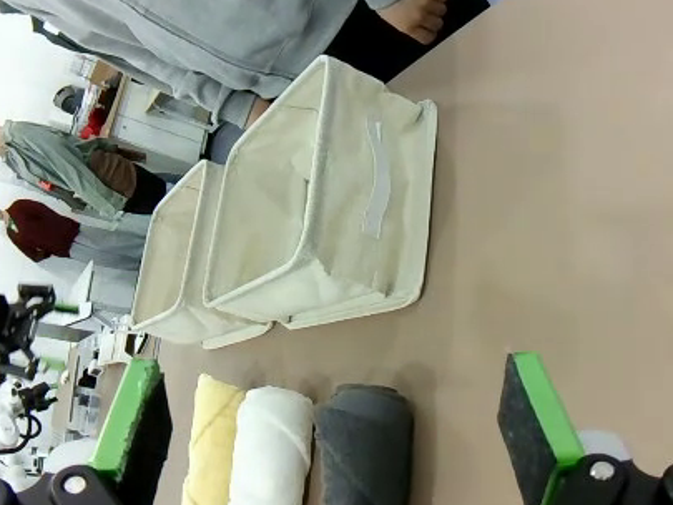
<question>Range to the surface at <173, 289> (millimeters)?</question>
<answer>1013 mm</answer>
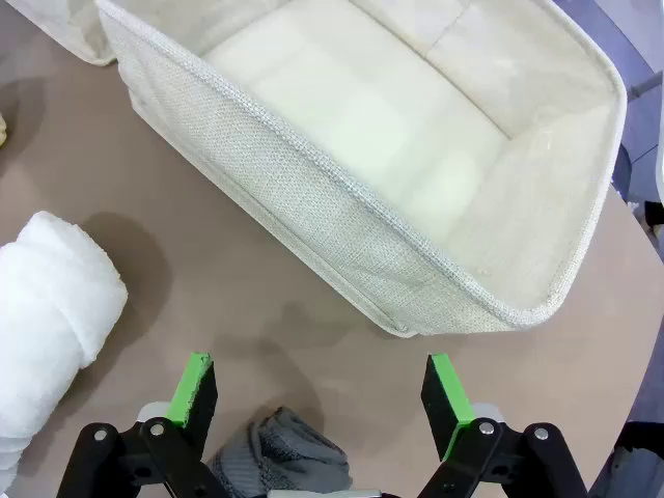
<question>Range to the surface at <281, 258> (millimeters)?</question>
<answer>245 mm</answer>
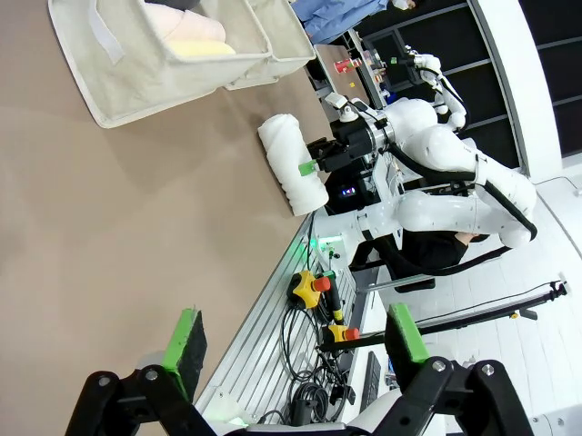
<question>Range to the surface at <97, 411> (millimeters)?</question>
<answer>73 mm</answer>
